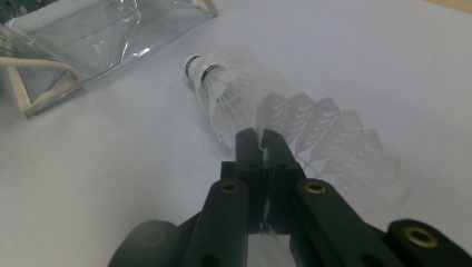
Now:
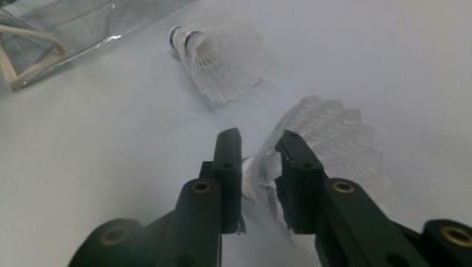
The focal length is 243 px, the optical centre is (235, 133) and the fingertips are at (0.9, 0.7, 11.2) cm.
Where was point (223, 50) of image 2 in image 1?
[242, 86]
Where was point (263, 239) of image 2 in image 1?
out of view
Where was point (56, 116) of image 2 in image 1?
[69, 150]
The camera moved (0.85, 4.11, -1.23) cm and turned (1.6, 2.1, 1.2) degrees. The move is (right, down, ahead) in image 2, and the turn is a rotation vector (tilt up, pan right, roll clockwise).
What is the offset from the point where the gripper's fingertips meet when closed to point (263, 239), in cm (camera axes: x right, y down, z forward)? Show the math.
Match in image 1: out of view, so can't triangulate
Depth ≈ 13.7 cm
Right of the camera = (x - centre x) · depth / focal length = (263 - 235) · 13.7 / 243 = 1.6 cm
Down from the camera = (y - centre y) · depth / focal length = (239 - 133) · 13.7 / 243 = 6.0 cm
Offset = (right, down, depth) - fingertips = (1.6, 6.0, 13.7) - (0.9, 0.7, 11.2) = (0.7, 5.3, 2.5) cm
Between the fingers? no
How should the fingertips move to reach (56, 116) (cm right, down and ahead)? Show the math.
Match in image 1: (69, 150)
Lens distortion: small
With the camera's turn undone = (69, 150) rotated by (-1.6, -2.1, -1.2) degrees = (56, 161)
Parallax in y = 161 - 116 = 45 px
Pixels from centre = 161 - 133 = 28 px
Depth = (focal length · move down - pixels from centre · move ahead) / parallax = (243 · 4.11 - 28 · (-1.23)) / 45 = (998.73 - (-34.44)) / 45 = 1033.17 / 45 = 23.0 cm
Right of the camera ≈ -17.2 cm
Down from the camera ≈ -1.6 cm
Offset = (right, down, depth) - fingertips = (-17.2, -1.6, 23.0) - (0.9, 0.7, 11.2) = (-18.1, -2.3, 11.8) cm
Between the fingers? no
